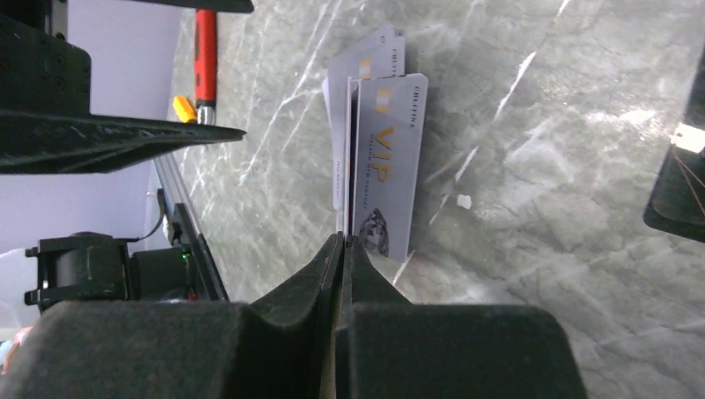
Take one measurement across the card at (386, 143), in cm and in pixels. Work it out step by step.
Physical size: about 8.4 cm
Endpoints: (375, 252), (393, 77)
Size in pixels = sqrt((393 - 375)^2 + (252 - 77)^2) = 176 px
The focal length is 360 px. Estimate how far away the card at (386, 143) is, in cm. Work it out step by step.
Distance from the camera = focal length * physical size / size in pixels = 360 * 8.4 / 176 = 17.2 cm
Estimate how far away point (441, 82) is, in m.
0.161
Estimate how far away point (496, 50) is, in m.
0.141
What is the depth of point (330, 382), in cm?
7.0
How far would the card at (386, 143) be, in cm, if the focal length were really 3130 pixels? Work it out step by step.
Distance from the camera = focal length * physical size / size in pixels = 3130 * 8.4 / 176 = 149.4 cm
